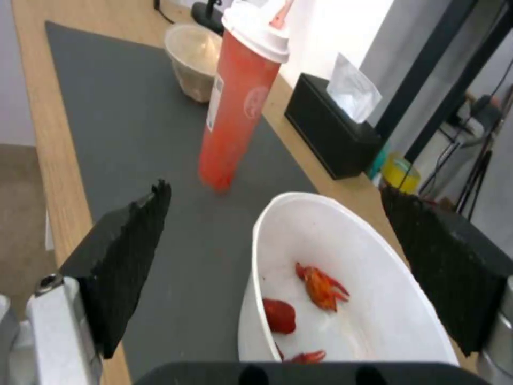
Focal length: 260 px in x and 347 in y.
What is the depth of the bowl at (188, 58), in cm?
55.5
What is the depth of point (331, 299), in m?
0.35
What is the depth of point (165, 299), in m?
0.27
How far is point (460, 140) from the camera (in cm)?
148.8
